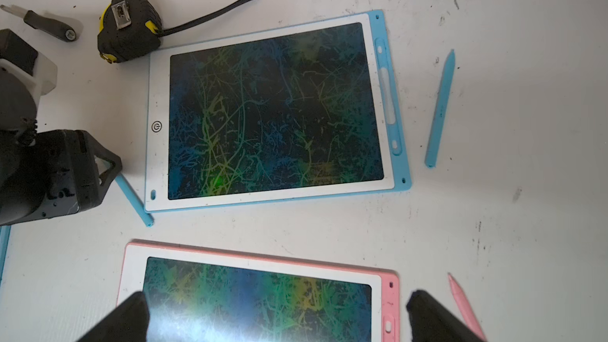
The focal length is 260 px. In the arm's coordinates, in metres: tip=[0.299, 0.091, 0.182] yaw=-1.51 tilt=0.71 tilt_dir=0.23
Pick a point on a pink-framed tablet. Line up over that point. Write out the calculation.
Pink-framed tablet: at (263, 325)
Spot straight below the gripper: (298, 259)
Offset right in the picture: about -0.033 m
Offset up in the picture: about -0.056 m
Picture right, in the arm's axes = (cos(yaw), sin(yaw)) = (cos(-1.51), sin(-1.51)) = (0.061, -0.998)
Picture up, in the arm's axes = (-sin(yaw), cos(yaw)) = (0.998, 0.061)
Move = offset right * picture right + offset up * picture up = -0.033 * (0.061, -0.998) + (-0.056) * (0.998, 0.061) = (-0.058, 0.030) m
Target = tip + move = (0.299, 0.091) + (-0.058, 0.030) = (0.241, 0.121) m
Distance to move = sqrt((-0.058)^2 + 0.030^2) = 0.065 m
Lined up already (within 0.02 m)? 0.065 >= 0.02, so no
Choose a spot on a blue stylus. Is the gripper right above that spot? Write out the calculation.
Blue stylus: at (439, 116)
Spot straight below the gripper: (298, 259)
Offset right in the picture: about 0.143 m
Offset up in the picture: about 0.131 m
Picture right, in the arm's axes = (cos(yaw), sin(yaw)) = (cos(-1.51), sin(-1.51)) = (0.061, -0.998)
Picture up, in the arm's axes = (-sin(yaw), cos(yaw)) = (0.998, 0.061)
Move = offset right * picture right + offset up * picture up = 0.143 * (0.061, -0.998) + 0.131 * (0.998, 0.061) = (0.139, -0.135) m
Target = tip + move = (0.299, 0.091) + (0.139, -0.135) = (0.438, -0.044) m
Distance to move = sqrt(0.139^2 + (-0.135)^2) = 0.194 m
Lined up (within 0.02 m)? 0.194 >= 0.02, so no
